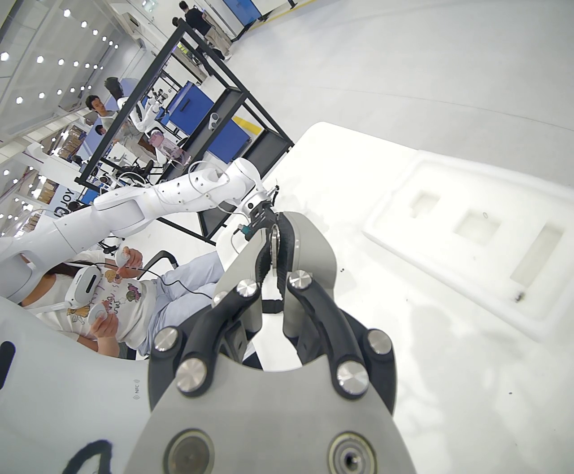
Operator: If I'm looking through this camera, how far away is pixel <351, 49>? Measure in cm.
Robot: approx. 183.4 cm
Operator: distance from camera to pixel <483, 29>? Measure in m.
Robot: approx. 1.093 m
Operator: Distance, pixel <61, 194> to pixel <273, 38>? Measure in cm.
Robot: approx. 460.9 cm
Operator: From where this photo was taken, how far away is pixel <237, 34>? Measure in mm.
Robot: approx. 4569 mm
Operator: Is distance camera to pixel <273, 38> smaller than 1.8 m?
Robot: no
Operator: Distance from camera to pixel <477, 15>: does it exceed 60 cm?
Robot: yes
